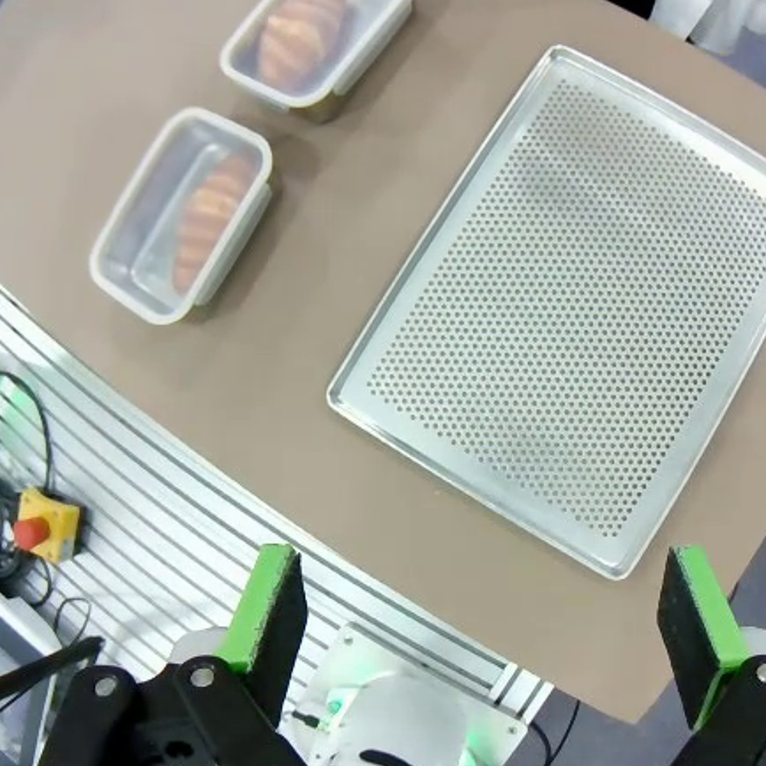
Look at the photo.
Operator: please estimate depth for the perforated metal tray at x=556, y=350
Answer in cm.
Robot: 55.1
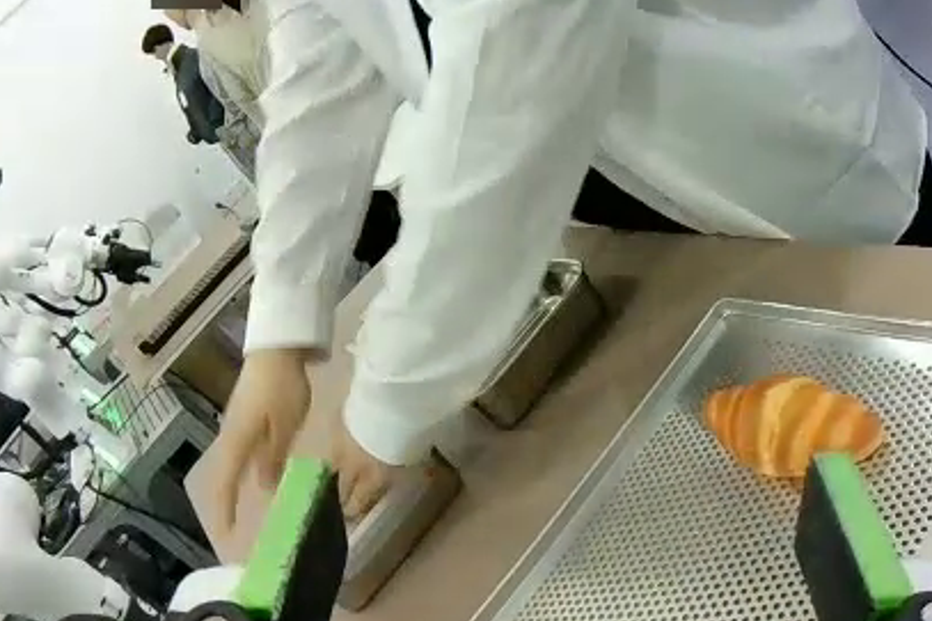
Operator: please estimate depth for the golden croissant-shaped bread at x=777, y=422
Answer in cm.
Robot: 51.6
